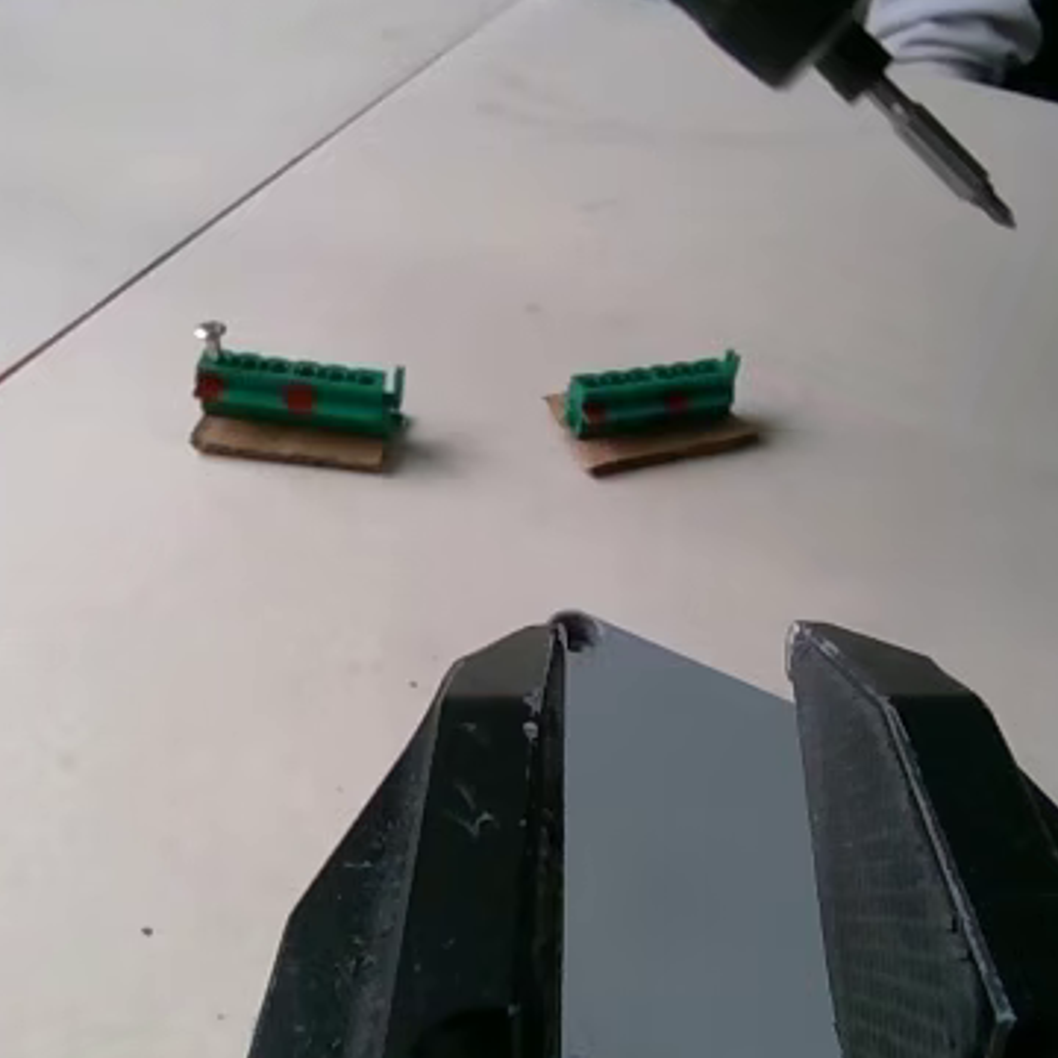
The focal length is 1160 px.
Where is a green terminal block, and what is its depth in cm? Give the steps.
Pixel: (677, 395)
Edges: (562, 410), (733, 383)
Size in the image = sqrt((733 - 562)**2 + (410 - 383)**2) = 173 px
Actual size ~ 4.6 cm
Distance from the camera = focal length * actual size / size in the image = 1160 * 4.6 / 173 = 30.8 cm
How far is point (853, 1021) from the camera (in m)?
0.079
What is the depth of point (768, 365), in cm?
33.7
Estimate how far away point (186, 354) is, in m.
0.305
